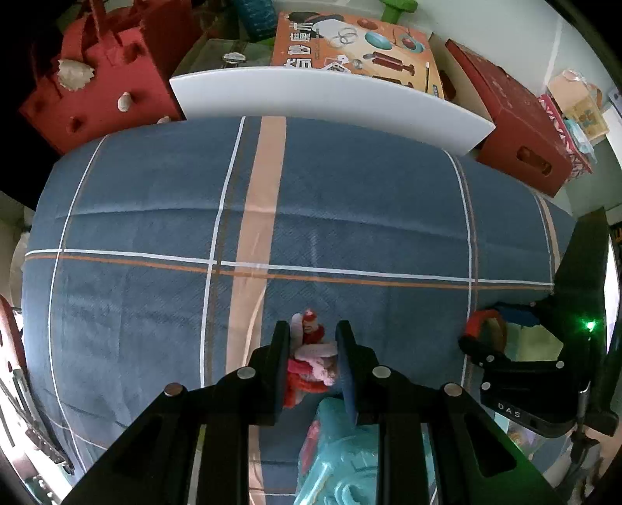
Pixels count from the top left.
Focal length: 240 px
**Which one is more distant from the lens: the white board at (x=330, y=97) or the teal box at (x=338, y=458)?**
white board

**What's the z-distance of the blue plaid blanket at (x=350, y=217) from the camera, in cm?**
19.5

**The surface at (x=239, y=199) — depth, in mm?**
187

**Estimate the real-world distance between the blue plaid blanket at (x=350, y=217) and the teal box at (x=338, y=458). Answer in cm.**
17.3

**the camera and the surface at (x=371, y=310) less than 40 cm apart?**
yes

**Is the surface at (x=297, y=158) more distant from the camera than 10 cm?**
yes

